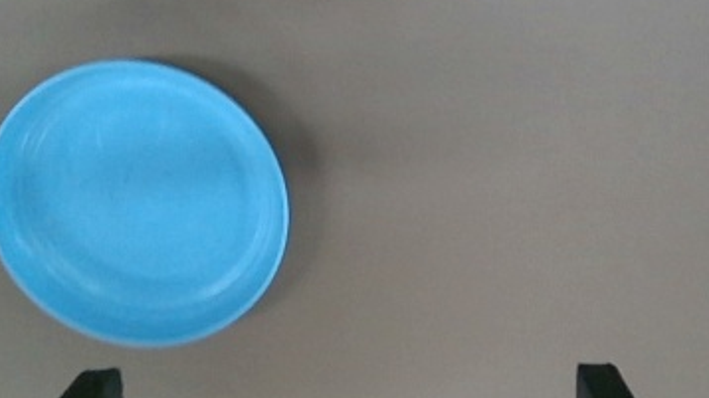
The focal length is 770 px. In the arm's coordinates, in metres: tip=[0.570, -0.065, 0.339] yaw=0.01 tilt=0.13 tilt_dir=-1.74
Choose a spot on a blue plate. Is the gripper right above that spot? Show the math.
Blue plate: pixel (139, 210)
Spot straight below the gripper: (390, 66)
Offset right in the image ≈ -0.171 m
Offset up in the image ≈ -0.096 m
Image right, in the arm's axes = (cos(yaw), sin(yaw)) = (cos(0.01), sin(0.01)) = (1.000, 0.010)
Image up, in the arm's axes = (-sin(yaw), cos(yaw)) = (-0.010, 1.000)
Move = offset right * image right + offset up * image up = -0.171 * (1.000, 0.010) + (-0.096) * (-0.010, 1.000) = (-0.170, -0.098) m
Target = tip + move = (0.570, -0.065) + (-0.170, -0.098) = (0.400, -0.163) m
Length of the move = sqrt((-0.170)^2 + (-0.098)^2) = 0.196 m
Lined up (within 0.02 m)? 0.196 >= 0.02, so no
